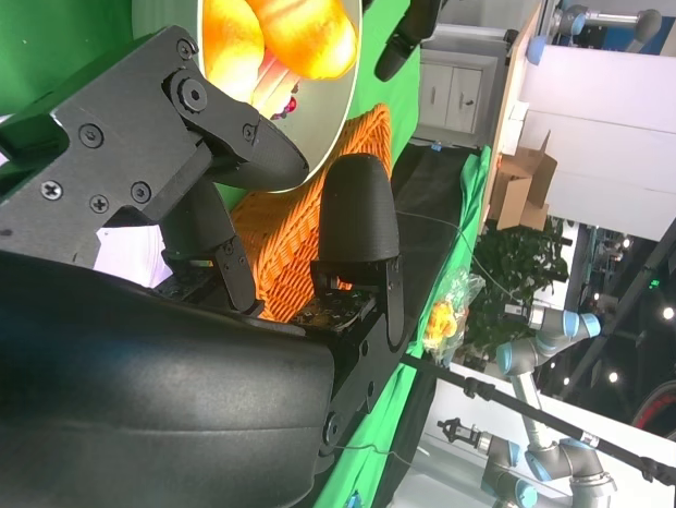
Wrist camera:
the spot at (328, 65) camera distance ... 29 cm
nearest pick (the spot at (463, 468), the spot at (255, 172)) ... the spot at (255, 172)
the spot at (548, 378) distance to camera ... 477 cm
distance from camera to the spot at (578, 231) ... 414 cm
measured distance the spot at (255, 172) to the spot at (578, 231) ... 468 cm
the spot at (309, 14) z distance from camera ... 26 cm
